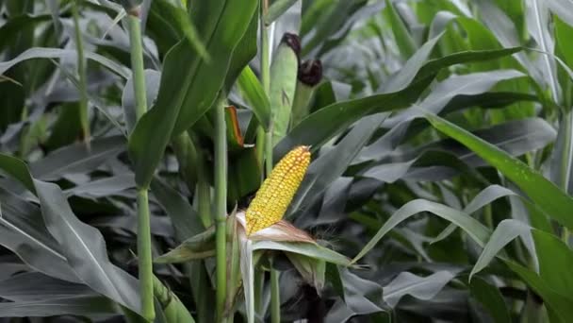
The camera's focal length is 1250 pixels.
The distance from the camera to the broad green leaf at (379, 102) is 207.3 centimeters.
